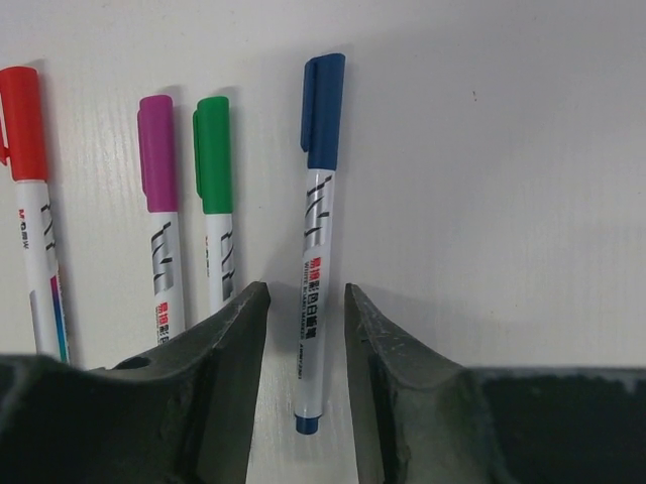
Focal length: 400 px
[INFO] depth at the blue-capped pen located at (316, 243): 0.15 m
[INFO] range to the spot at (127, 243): 0.16 m
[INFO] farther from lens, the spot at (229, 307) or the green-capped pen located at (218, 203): the green-capped pen located at (218, 203)
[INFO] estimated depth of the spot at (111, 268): 0.16 m
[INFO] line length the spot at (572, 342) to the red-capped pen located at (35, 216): 0.21 m
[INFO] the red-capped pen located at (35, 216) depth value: 0.15 m
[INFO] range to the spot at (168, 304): 0.15 m
